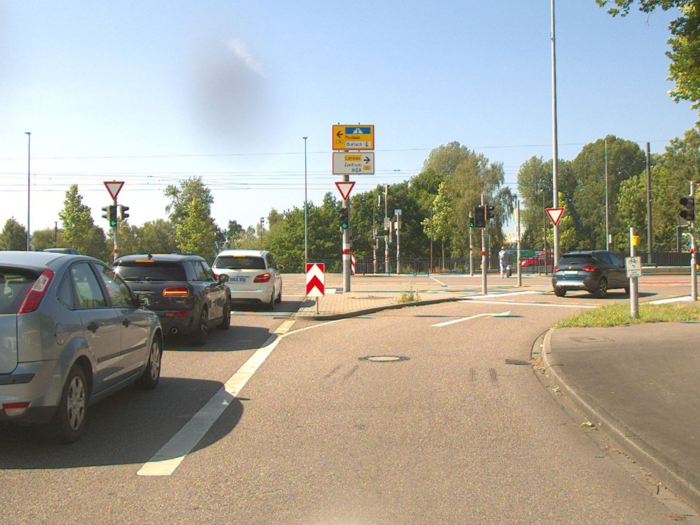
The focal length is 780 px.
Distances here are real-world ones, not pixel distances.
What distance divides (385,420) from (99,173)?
1038 inches

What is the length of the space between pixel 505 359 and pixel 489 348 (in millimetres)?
1236

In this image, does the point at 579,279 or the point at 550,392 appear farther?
the point at 579,279

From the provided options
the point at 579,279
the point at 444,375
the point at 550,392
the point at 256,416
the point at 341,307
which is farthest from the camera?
the point at 579,279

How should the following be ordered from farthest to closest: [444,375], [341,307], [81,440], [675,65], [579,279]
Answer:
[579,279] → [341,307] → [675,65] → [444,375] → [81,440]

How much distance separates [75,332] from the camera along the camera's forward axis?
6.35 m

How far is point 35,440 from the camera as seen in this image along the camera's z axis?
6.37 metres

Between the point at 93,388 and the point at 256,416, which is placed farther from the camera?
the point at 256,416

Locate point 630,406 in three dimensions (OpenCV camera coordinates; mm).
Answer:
(2599, 1269, 7178)

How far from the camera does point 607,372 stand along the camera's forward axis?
9.15 m

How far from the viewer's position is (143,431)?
686 centimetres

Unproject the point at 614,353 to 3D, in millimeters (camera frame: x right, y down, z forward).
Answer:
(3668, 1202, 10762)

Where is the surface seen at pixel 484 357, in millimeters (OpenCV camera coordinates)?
(1981, 1328, 11502)

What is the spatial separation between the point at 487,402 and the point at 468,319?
10.3 m

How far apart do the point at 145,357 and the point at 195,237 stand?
65.8 m

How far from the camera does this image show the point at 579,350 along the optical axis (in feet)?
36.7

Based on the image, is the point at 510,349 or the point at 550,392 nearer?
the point at 550,392

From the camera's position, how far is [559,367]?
9637 mm

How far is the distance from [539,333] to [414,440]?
9.18 meters

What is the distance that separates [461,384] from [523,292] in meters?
20.5

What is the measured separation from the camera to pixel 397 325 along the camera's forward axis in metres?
16.9

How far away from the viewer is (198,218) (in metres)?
74.5

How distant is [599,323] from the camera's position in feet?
49.6
